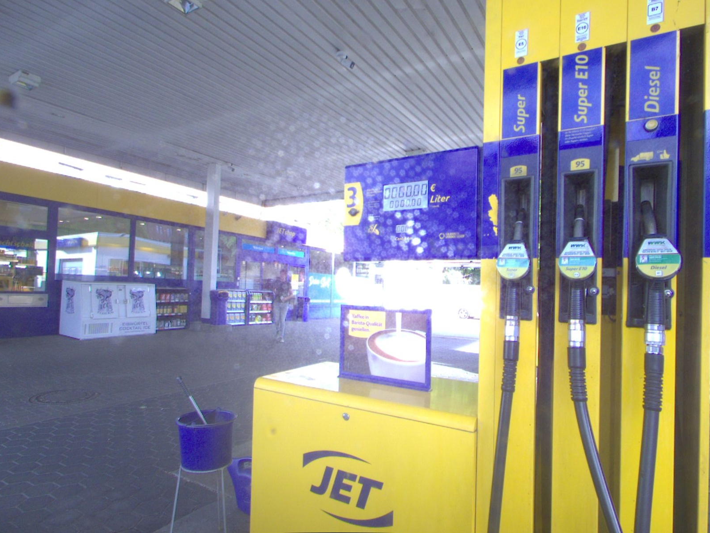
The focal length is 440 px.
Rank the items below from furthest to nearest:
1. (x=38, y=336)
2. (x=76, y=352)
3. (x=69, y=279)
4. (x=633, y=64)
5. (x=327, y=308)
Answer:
(x=327, y=308), (x=69, y=279), (x=38, y=336), (x=76, y=352), (x=633, y=64)

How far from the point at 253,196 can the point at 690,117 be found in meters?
16.6

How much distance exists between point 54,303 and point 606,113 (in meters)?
11.2

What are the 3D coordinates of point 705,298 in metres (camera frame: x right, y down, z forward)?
(0.86, 0.08, 1.10)

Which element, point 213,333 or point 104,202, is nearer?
point 104,202

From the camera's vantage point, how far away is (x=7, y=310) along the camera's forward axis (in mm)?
8709

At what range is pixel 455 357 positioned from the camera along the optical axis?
10.0 meters

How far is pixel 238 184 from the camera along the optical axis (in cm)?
1483

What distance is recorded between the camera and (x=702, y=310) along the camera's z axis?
49.3 inches

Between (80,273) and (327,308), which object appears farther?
(327,308)

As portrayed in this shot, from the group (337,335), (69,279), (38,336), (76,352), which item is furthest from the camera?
(337,335)

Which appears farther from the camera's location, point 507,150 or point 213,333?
point 213,333

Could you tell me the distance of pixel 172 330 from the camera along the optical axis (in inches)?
443

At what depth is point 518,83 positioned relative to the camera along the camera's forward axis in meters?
1.18

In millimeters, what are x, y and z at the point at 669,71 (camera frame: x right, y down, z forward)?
(722, -431, 1043)

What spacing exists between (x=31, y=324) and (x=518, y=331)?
10075mm

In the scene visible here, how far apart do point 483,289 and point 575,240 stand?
325 mm

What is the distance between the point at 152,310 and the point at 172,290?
1512 millimetres

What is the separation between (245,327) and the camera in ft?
44.0

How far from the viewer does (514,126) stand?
1185 mm

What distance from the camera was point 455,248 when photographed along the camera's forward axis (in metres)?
1.25

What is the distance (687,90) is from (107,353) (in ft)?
29.8

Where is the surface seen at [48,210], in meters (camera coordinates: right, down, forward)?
(-7.66, -1.34, 10.58)
